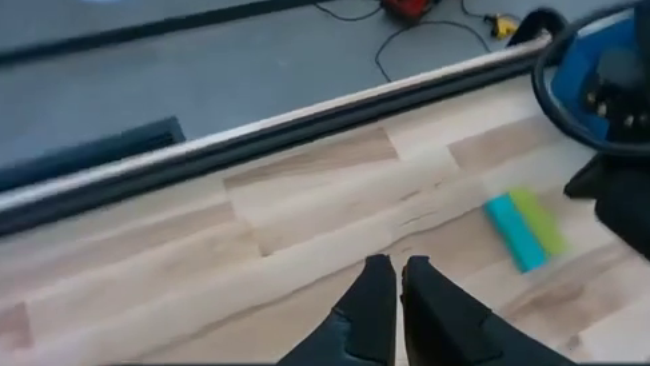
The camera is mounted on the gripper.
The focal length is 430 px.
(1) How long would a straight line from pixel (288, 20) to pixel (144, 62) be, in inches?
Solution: It comes to 21.3 inches.
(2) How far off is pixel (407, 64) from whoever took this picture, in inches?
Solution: I'd estimate 63.6 inches.
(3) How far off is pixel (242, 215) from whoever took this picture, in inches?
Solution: About 16.0 inches from the camera.
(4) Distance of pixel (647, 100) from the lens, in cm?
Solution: That's 27.1 centimetres.
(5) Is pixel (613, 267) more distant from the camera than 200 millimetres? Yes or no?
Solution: yes
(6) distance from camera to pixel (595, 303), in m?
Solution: Maybe 0.381 metres.
